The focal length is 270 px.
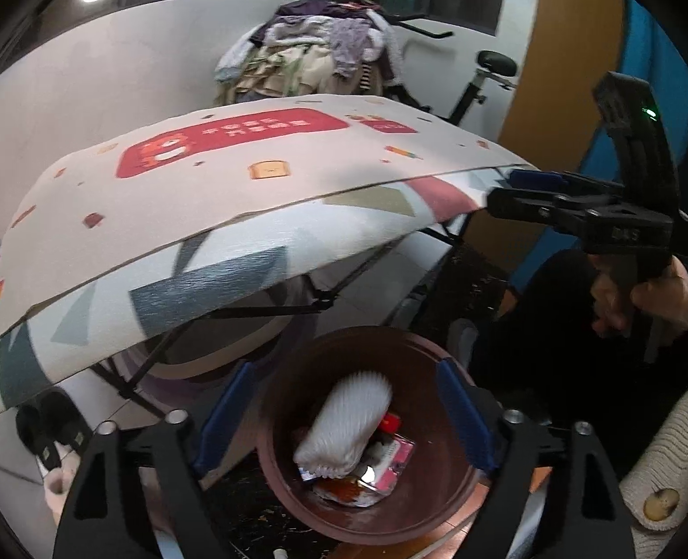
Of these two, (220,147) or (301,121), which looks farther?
(301,121)

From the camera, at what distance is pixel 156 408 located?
0.37 m

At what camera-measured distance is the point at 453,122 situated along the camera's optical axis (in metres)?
1.08

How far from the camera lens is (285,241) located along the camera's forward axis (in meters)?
0.20

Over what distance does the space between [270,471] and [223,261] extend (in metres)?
0.20

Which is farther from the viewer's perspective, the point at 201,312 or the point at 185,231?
the point at 185,231

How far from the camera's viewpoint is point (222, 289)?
167mm

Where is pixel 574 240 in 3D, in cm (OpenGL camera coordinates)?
(70.9, 12.6, -61.4)

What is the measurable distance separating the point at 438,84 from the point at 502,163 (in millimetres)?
1211

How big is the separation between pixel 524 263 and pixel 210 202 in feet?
3.41

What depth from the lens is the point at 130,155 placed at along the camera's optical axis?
296 mm

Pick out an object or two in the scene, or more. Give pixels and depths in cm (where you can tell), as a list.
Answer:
- white foam net sleeve [348,430]
- round brown trash bin [439,503]
- pink blister pack [390,467]: 33.9 cm

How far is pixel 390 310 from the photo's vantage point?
794mm

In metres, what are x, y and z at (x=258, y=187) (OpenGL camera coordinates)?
(-0.080, 0.087, -0.238)

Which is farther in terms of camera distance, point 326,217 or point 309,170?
point 309,170

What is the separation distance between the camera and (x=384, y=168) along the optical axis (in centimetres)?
29.8

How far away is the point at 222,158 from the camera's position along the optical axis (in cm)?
28.0

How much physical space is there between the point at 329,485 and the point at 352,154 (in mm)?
476
